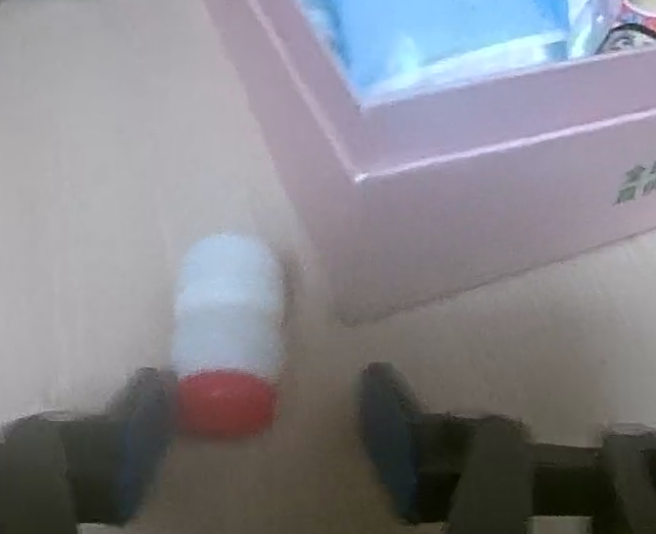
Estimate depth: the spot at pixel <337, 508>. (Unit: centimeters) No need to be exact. 15 cm
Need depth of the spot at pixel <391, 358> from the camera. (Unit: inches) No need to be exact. 7 in
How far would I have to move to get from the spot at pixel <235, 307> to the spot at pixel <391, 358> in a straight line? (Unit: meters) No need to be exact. 0.04 m
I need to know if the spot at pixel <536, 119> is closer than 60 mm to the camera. Nope
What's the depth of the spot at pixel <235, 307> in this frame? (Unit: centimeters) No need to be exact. 16 cm
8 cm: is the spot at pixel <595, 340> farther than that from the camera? Yep
